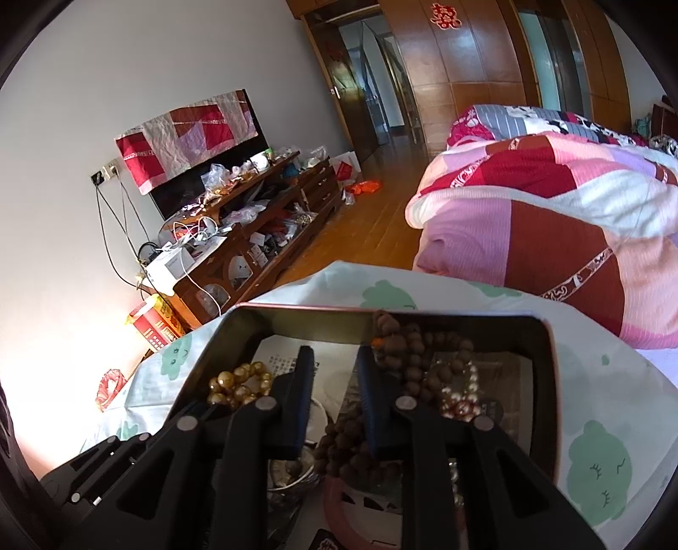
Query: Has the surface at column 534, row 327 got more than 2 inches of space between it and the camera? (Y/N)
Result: Y
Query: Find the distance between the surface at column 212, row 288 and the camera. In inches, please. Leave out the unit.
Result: 41.6
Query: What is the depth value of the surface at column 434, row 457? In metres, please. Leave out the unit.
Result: 0.051
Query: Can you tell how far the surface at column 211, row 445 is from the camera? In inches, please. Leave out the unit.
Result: 2.4
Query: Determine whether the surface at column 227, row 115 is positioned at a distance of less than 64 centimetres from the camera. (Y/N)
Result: N
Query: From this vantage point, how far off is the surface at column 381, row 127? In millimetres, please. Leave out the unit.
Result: 3226
